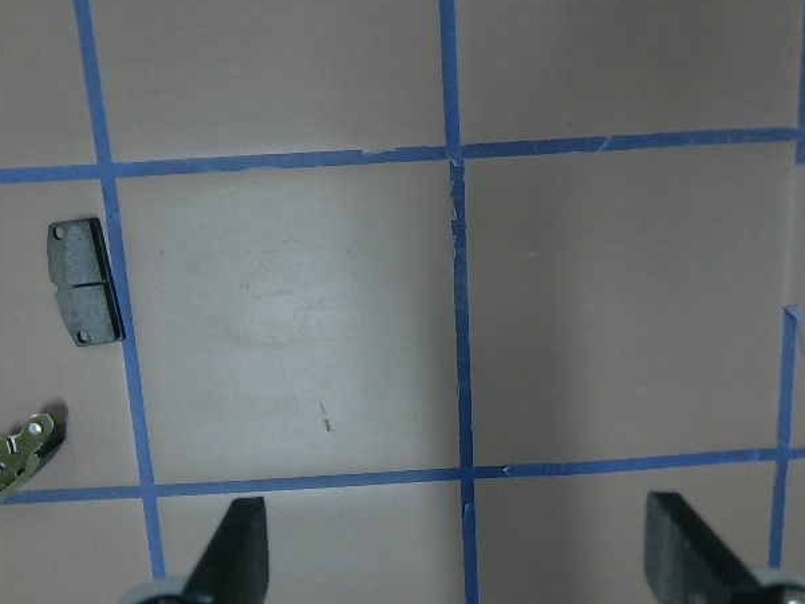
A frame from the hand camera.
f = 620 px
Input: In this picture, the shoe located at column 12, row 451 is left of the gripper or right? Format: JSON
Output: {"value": "left"}
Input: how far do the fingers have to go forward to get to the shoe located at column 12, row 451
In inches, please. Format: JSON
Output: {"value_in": 10.6}
